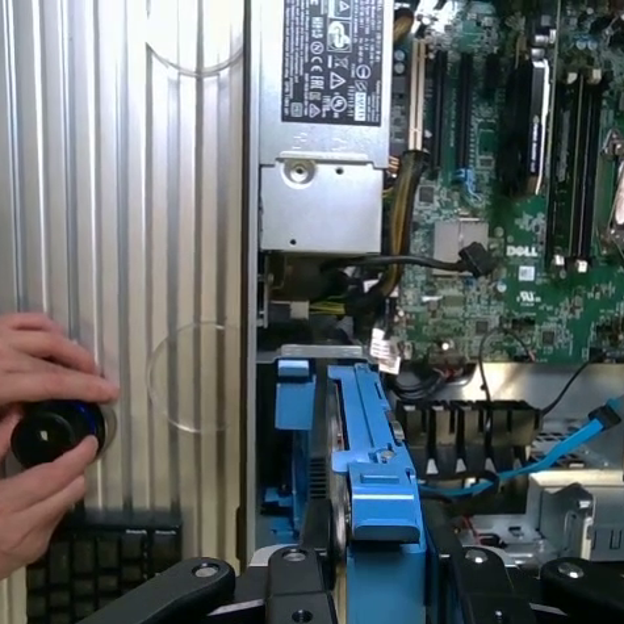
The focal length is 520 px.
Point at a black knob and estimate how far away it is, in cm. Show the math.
Pixel: (51, 427)
Edges: (52, 401), (62, 454)
Size in pixels = sqrt((62 - 52)^2 + (454 - 401)^2) = 54 px
Actual size: about 4.1 cm
Depth = focal length * actual size / size in pixels = 520 * 4.1 / 54 = 39.5 cm
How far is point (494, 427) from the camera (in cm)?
36.0
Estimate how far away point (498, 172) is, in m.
0.415
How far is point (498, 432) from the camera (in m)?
0.361
